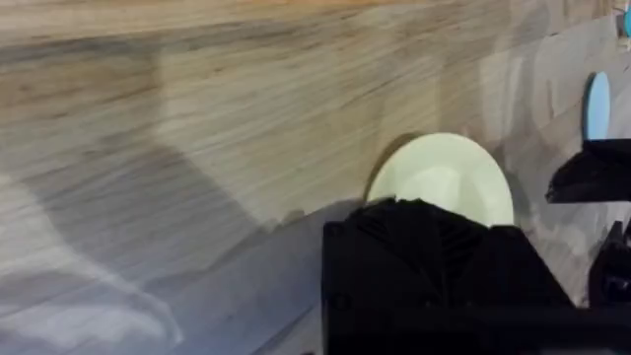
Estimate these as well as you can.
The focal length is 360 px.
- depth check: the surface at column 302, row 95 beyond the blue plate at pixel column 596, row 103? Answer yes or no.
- no
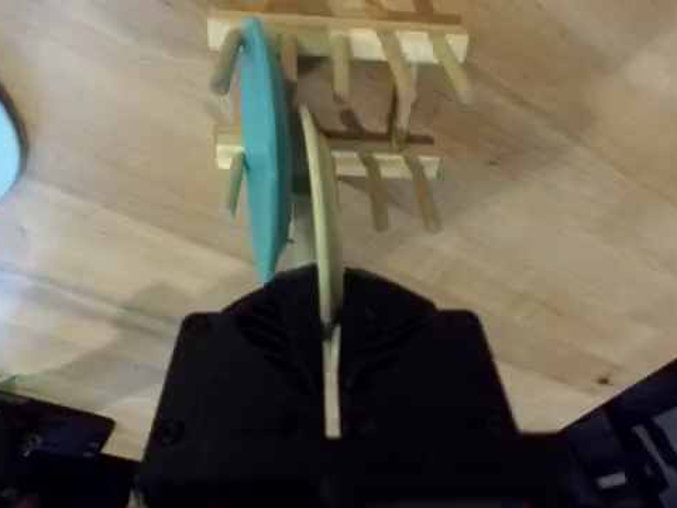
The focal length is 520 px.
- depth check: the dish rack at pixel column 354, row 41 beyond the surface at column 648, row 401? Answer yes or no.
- no
